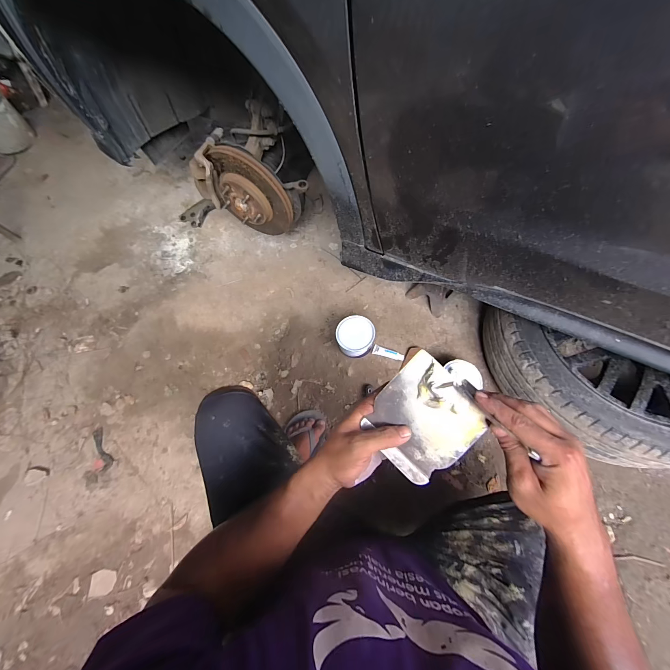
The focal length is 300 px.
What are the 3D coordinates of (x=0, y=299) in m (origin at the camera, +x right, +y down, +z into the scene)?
(-1.431, -0.150, 1.265)

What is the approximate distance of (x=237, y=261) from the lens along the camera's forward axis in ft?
4.112

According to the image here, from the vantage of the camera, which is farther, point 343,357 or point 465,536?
point 343,357

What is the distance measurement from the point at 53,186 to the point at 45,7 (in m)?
1.256

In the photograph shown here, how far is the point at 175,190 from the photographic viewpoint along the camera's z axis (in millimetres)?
1461

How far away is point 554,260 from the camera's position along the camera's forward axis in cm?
46.2

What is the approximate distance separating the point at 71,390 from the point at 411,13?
140.5 centimetres

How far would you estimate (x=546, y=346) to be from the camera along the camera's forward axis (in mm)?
761

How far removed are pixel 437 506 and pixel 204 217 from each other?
1.453 m

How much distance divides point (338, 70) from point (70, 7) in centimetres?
77.6

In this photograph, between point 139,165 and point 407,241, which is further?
point 139,165

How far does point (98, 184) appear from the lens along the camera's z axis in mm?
1533

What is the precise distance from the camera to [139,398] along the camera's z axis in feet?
3.407

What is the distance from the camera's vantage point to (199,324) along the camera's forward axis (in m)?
1.145

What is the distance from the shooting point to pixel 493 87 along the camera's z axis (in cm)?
32.1

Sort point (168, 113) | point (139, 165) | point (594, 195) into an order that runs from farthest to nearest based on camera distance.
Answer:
1. point (139, 165)
2. point (168, 113)
3. point (594, 195)

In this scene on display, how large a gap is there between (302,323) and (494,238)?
0.720 m

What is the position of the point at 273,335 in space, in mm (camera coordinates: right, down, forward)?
(-225, 2, 1088)

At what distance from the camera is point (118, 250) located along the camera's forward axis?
134.4cm

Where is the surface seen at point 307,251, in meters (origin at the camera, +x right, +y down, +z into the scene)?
(-0.114, -0.352, 1.249)

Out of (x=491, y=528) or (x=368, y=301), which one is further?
(x=368, y=301)

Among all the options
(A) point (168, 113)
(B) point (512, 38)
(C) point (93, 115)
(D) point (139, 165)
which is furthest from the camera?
(D) point (139, 165)

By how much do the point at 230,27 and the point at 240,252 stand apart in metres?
0.913
